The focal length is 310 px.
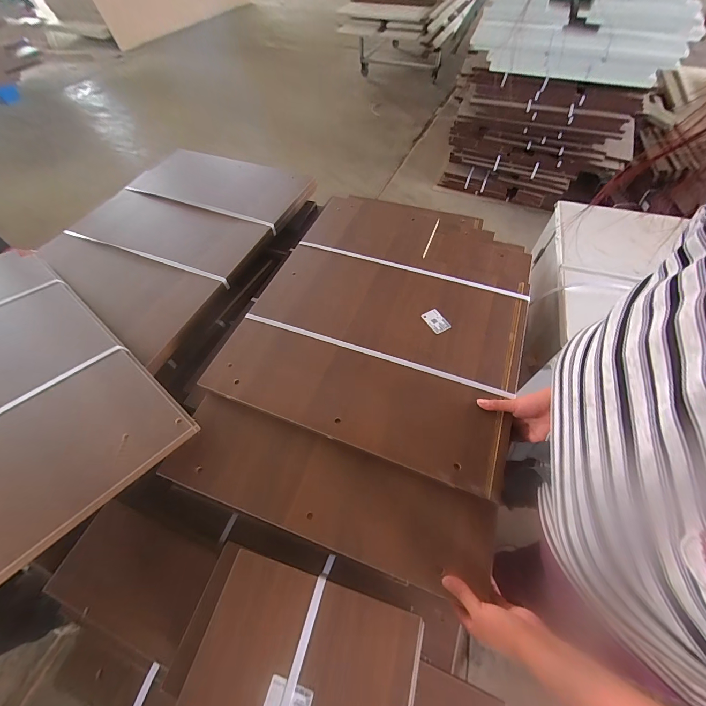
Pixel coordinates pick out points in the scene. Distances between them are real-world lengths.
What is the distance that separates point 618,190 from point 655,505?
7.552ft

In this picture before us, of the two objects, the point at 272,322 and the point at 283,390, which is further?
the point at 272,322

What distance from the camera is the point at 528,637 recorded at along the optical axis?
0.383 m

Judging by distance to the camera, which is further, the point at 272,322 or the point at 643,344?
the point at 272,322

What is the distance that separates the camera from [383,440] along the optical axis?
56.8cm

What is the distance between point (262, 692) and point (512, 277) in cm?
88.7

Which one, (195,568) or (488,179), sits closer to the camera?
(195,568)

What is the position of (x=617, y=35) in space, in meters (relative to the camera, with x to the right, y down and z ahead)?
(1.166, -1.398, 1.371)

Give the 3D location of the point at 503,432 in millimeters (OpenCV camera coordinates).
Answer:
(267, 140, 553)

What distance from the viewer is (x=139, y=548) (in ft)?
2.076

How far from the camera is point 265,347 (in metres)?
0.676

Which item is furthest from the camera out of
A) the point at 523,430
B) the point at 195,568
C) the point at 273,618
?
the point at 195,568

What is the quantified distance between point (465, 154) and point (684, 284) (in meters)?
2.136

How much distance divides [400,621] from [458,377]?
409 millimetres

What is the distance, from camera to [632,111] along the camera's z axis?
1.619m

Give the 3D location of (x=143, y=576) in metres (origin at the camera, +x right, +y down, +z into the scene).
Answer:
(-0.404, 0.432, 0.601)

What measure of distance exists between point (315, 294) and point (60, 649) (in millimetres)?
1370

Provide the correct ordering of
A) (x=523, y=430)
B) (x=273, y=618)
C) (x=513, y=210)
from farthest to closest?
(x=513, y=210) → (x=523, y=430) → (x=273, y=618)

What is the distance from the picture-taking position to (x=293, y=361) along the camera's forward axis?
2.165 feet

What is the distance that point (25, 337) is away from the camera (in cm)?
73.6

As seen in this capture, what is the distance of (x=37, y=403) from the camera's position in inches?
21.86

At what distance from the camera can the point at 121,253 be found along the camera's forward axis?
845mm

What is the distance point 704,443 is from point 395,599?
0.587 metres
